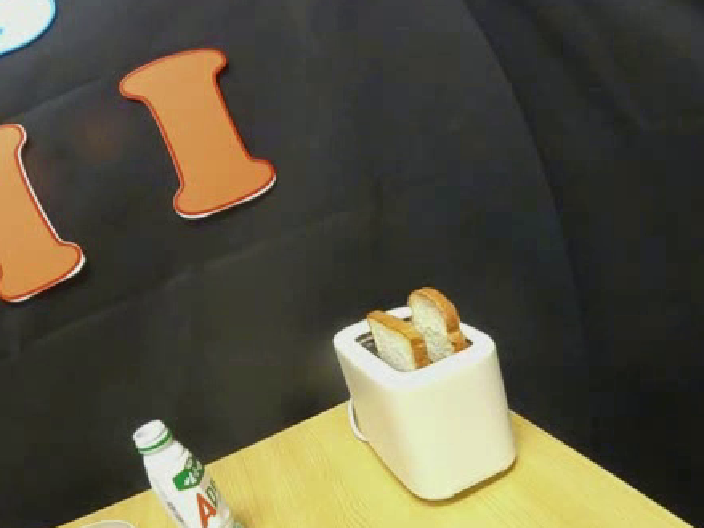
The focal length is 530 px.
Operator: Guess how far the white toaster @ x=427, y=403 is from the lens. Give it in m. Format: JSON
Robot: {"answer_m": 0.425}
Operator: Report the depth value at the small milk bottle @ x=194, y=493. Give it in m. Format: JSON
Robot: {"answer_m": 0.438}
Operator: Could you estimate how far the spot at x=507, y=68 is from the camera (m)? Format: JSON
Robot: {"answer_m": 0.826}
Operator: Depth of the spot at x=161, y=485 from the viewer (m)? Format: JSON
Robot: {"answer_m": 0.429}
